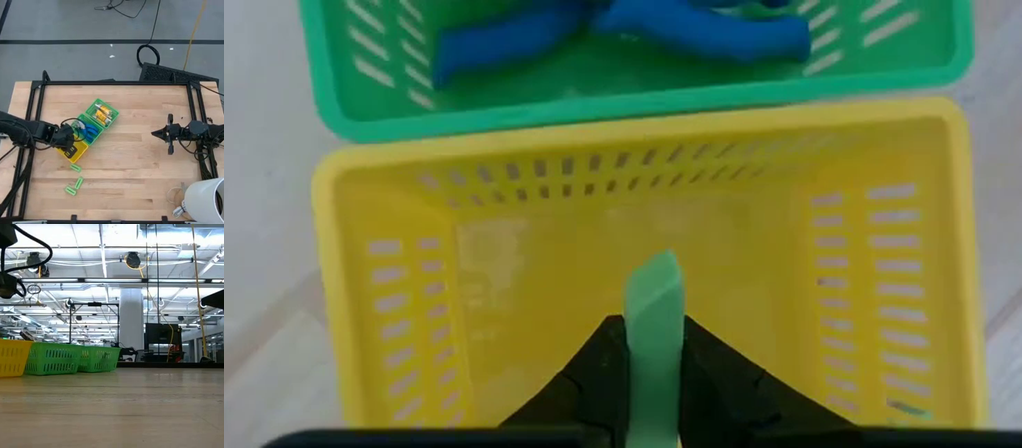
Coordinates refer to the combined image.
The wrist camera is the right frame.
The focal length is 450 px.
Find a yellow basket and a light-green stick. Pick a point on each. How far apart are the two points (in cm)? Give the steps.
Yellow basket: at (434, 332), depth ~ 13.8 cm
Light-green stick: at (652, 347), depth ~ 8.9 cm
Offset in the image plane ~ 6.2 cm
Depth offset = 13.8 - 8.9 = 4.9 cm
Distance = sqrt(offset in the image plane**2 + depth offset**2) = sqrt(6.2**2 + 4.9**2) = 7.9 cm
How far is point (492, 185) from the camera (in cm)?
12.8
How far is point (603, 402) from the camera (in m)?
0.07
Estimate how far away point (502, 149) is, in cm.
10.0
